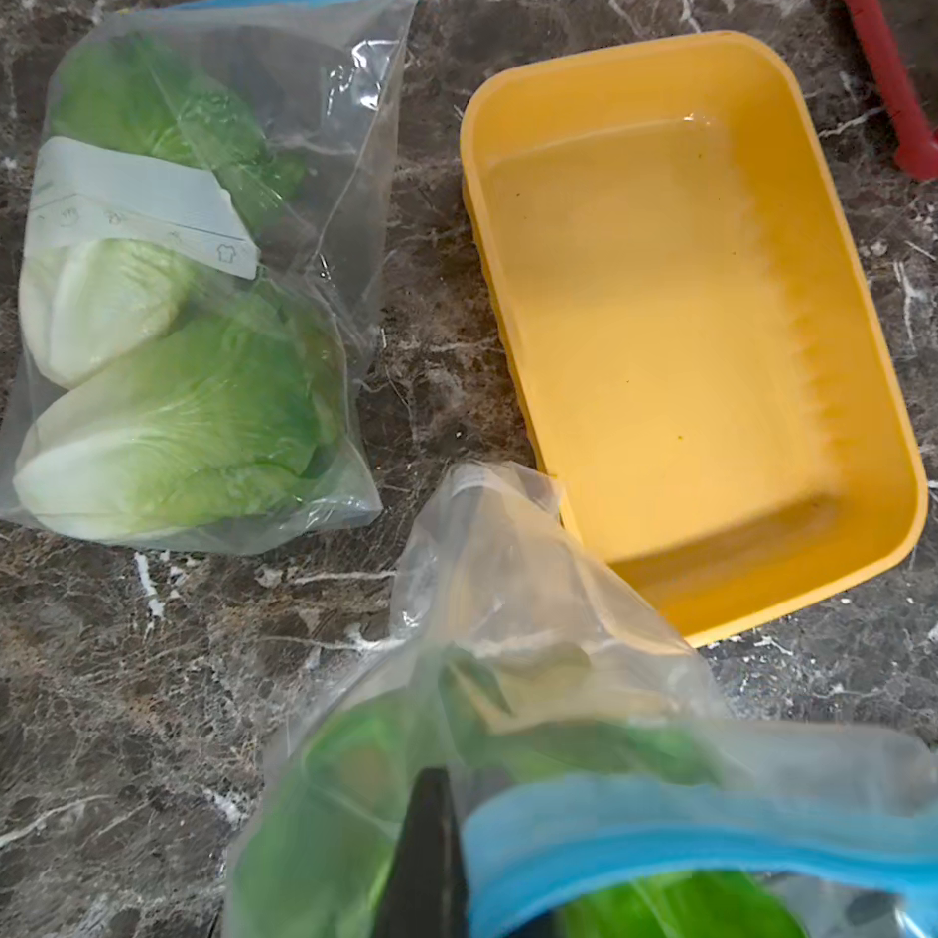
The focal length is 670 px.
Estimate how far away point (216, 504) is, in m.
0.343
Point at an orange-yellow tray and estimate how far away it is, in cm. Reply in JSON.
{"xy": [681, 325], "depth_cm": 49.3}
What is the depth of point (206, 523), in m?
0.350
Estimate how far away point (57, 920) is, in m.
0.382
